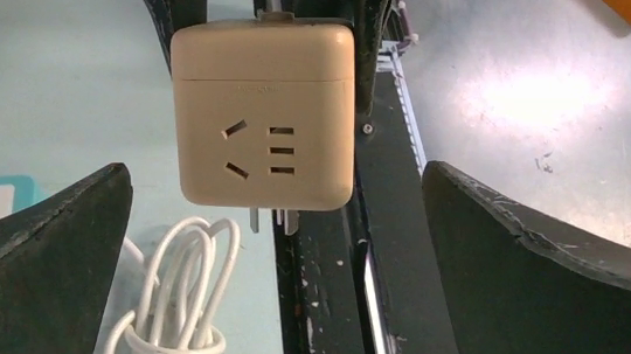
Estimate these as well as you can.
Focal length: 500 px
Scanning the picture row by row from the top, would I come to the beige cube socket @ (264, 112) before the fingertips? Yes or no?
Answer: Yes.
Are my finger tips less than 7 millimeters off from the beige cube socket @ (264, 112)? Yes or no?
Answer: No.
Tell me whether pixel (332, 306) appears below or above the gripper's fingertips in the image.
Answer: Below.
